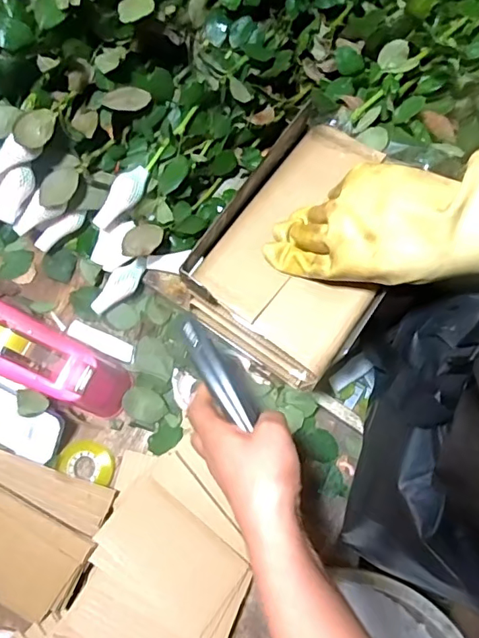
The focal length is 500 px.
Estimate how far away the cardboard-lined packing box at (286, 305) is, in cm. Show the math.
Endpoints: (388, 150), (244, 353)
Physical size ~ 22.8 cm
Apparent size = sqrt((388 - 244)**2 + (353 - 150)**2) = 249 px
Distance from the camera = focal length * physical size / apparent size = 500 * 22.8 / 249 = 45.8 cm
